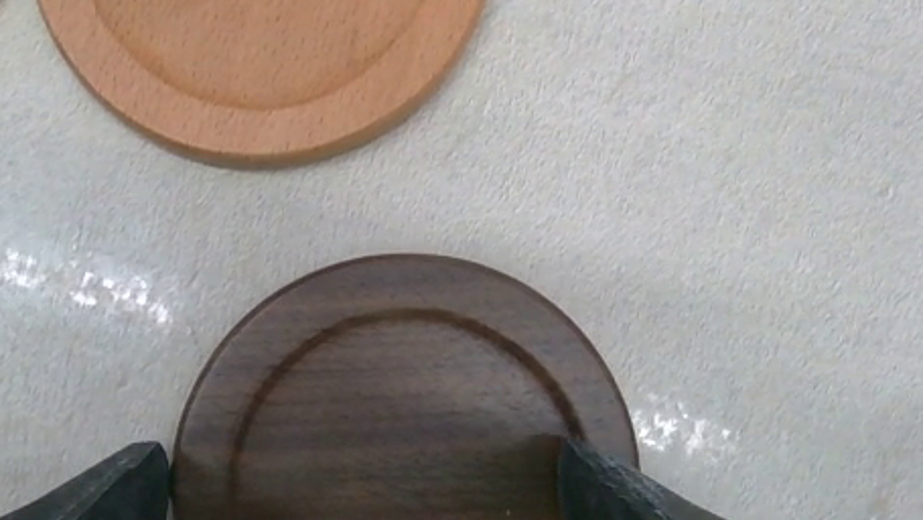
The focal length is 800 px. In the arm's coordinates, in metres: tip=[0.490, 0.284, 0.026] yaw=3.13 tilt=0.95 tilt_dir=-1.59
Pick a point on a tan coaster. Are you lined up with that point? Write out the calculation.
Tan coaster: pixel (258, 13)
Spot straight below the gripper: (363, 461)
Error right in the picture: about -0.021 m
Error up in the picture: about 0.086 m
Picture right, in the arm's axes = (cos(yaw), sin(yaw)) = (cos(3.13), sin(3.13)) = (-1.000, 0.012)
Picture up, in the arm's axes = (-sin(yaw), cos(yaw)) = (-0.012, -1.000)
Move = error right * picture right + error up * picture up = -0.021 * (-1.000, 0.012) + 0.086 * (-0.012, -1.000) = (0.020, -0.086) m
Target = tip + move = (0.490, 0.284) + (0.020, -0.086) = (0.510, 0.198) m
Length of the move = sqrt(0.020^2 + (-0.086)^2) = 0.088 m
Lined up (within 0.02 m)? 0.088 >= 0.02, so no
